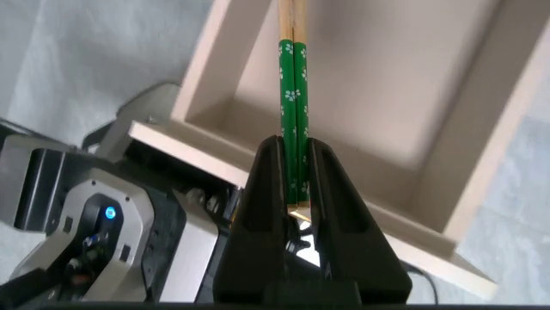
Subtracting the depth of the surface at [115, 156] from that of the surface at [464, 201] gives -38.0 cm.
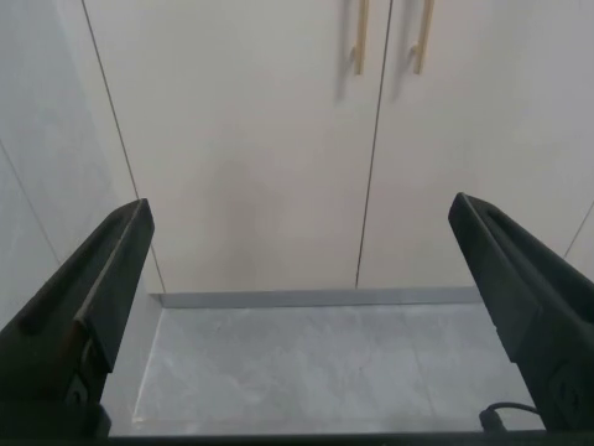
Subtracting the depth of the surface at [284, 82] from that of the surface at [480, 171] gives 11.6 cm.
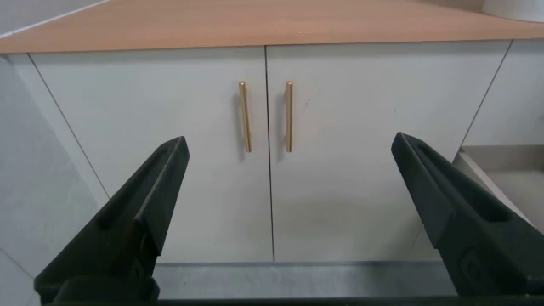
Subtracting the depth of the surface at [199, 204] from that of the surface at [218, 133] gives -13.4 cm.
